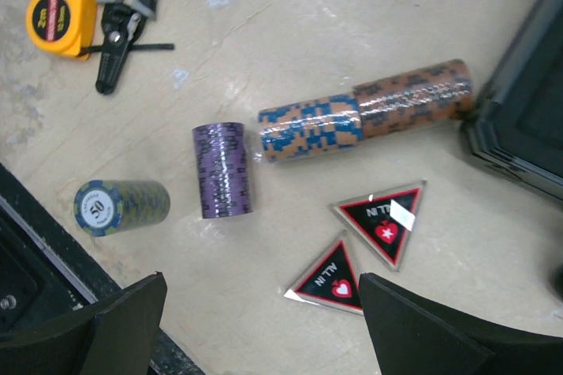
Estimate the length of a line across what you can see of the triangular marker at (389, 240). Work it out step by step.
True size ≈ 5.8 cm
Edges: (378, 193), (397, 269)
Apparent size = √((397 - 378)² + (269 - 193)²) = 78 px
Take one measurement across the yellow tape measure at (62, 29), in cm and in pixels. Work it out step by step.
True size ≈ 5.9 cm
Edges: (27, 29), (94, 29)
Apparent size = 94 - 27 = 67 px
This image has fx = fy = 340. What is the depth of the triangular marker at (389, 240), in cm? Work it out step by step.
Depth = focal length · true size / apparent size = 340 · 5.8 / 78 = 25.3 cm
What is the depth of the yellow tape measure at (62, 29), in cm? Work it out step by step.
Depth = focal length · true size / apparent size = 340 · 5.9 / 67 = 29.9 cm
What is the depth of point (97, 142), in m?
0.31
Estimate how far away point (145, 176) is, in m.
0.30
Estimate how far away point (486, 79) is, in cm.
23.8
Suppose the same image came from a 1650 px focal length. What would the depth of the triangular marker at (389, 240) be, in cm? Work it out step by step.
Depth = focal length · true size / apparent size = 1650 · 5.8 / 78 = 122.7 cm
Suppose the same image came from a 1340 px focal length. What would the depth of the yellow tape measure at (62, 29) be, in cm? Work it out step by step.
Depth = focal length · true size / apparent size = 1340 · 5.9 / 67 = 118.0 cm
